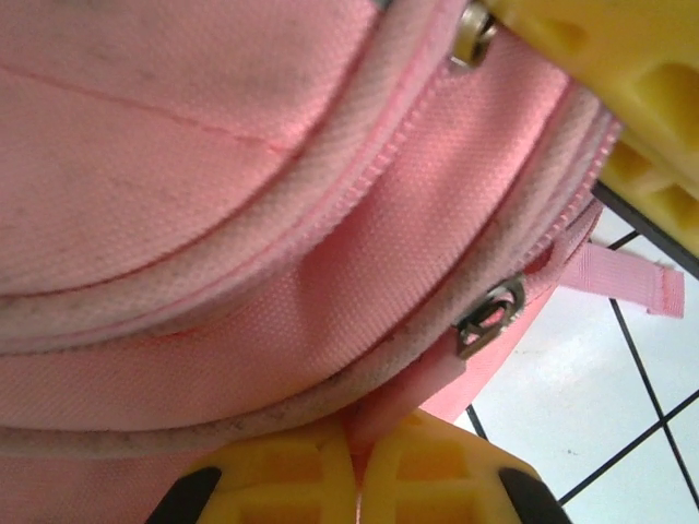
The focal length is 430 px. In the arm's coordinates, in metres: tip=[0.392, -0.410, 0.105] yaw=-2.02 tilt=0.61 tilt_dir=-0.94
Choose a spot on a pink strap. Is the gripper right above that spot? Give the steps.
Pink strap: at (628, 278)
Going straight down, the gripper lands at: (285, 360)
Gap right in the image ~ 0.183 m
Gap up in the image ~ 0.035 m
Image right, in the arm's axes = (cos(yaw), sin(yaw)) = (cos(-2.02), sin(-2.02)) = (-0.434, -0.901)
Image up, in the arm's axes = (-sin(yaw), cos(yaw)) = (0.901, -0.434)
Move = gap right * image right + gap up * image up = 0.183 * (-0.434, -0.901) + 0.035 * (0.901, -0.434) = (-0.048, -0.180) m
Target = tip + move = (0.392, -0.410) + (-0.048, -0.180) = (0.344, -0.590) m
Distance to move = sqrt((-0.048)**2 + (-0.180)**2) = 0.186 m
Lined up (within 0.02 m)? 0.186 >= 0.02, so no
